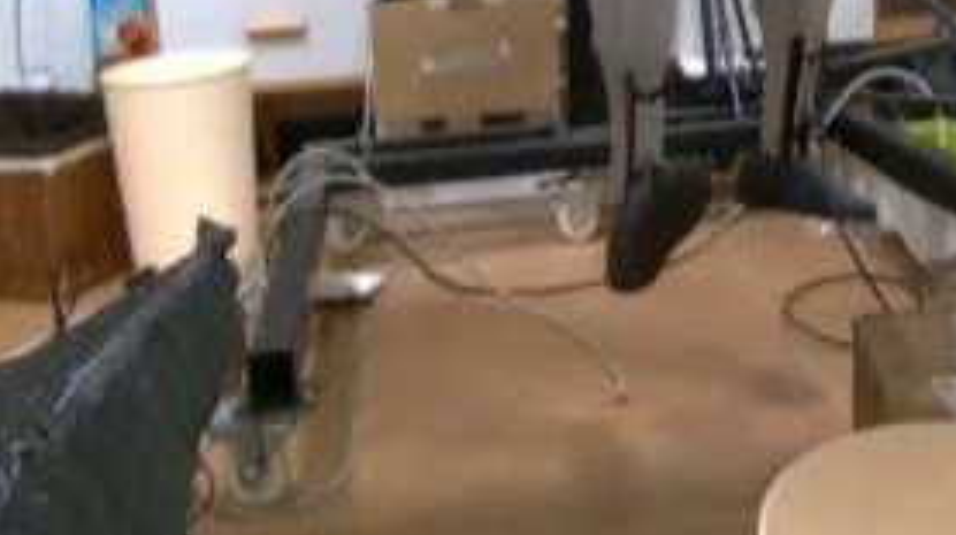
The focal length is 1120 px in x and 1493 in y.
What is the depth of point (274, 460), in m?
1.223
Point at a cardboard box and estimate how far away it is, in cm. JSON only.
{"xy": [467, 25], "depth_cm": 208.6}
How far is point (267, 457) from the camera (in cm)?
122.2
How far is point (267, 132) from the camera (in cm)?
237.7
